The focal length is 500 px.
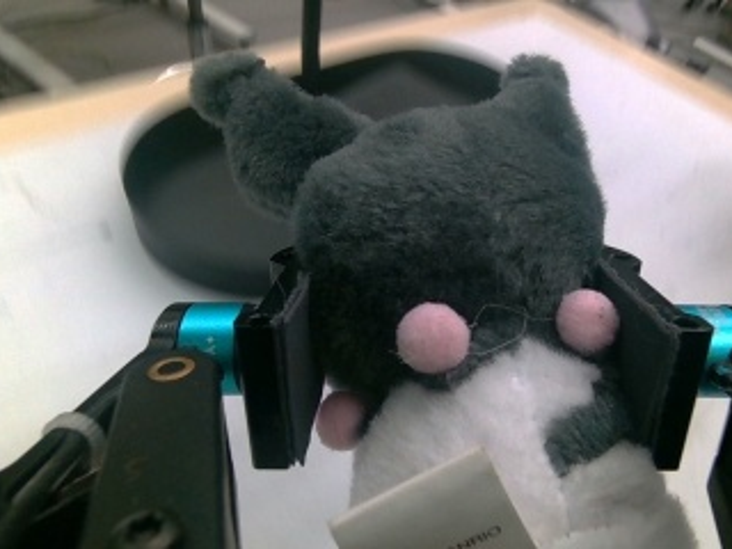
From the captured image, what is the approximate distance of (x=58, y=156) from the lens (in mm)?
306

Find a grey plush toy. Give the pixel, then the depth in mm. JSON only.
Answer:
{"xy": [447, 216], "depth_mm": 82}

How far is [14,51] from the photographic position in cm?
139.7

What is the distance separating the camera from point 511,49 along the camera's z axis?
48.7cm

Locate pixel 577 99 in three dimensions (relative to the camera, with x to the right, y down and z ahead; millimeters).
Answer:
(193, -160, 437)

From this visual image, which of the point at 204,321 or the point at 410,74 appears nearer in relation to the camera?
the point at 204,321

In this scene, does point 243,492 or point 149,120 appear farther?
point 149,120

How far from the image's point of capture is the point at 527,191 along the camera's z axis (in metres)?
0.086

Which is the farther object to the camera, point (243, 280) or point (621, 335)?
point (243, 280)

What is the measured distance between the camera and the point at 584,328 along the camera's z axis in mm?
81

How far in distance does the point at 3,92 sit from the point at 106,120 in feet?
4.379

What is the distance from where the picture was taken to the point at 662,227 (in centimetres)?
33.2

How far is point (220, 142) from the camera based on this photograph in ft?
1.060

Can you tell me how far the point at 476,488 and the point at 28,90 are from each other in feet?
5.482

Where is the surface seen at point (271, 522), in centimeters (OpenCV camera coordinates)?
(-3.5, 9.3, 18.9)

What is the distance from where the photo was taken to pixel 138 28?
166.2 centimetres

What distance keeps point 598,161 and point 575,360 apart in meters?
0.345

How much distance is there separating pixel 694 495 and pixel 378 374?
0.679ft
